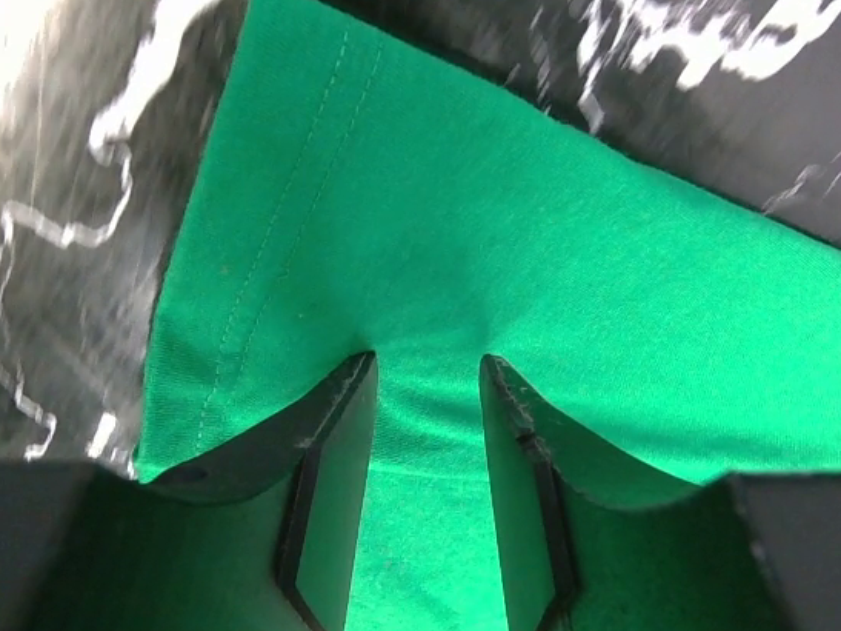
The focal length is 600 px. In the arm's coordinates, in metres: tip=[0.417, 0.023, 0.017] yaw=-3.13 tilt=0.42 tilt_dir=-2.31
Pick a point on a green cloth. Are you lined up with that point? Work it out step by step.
Green cloth: at (386, 206)
Where the gripper would land: (416, 353)
Offset right in the image ≈ -0.007 m
Offset up in the image ≈ 0.041 m
Image right, in the arm's axes = (cos(yaw), sin(yaw)) = (cos(-3.13), sin(-3.13)) = (-1.000, -0.012)
Image up, in the arm's axes = (-sin(yaw), cos(yaw)) = (0.012, -1.000)
Move = offset right × image right + offset up × image up = -0.007 × (-1.000, -0.012) + 0.041 × (0.012, -1.000) = (0.007, -0.041) m
Target = tip + move = (0.417, 0.023) + (0.007, -0.041) = (0.424, -0.018) m
Length of the move = √(0.007² + (-0.041)²) = 0.042 m
Lined up (within 0.02 m)? 0.042 ≥ 0.02, so no
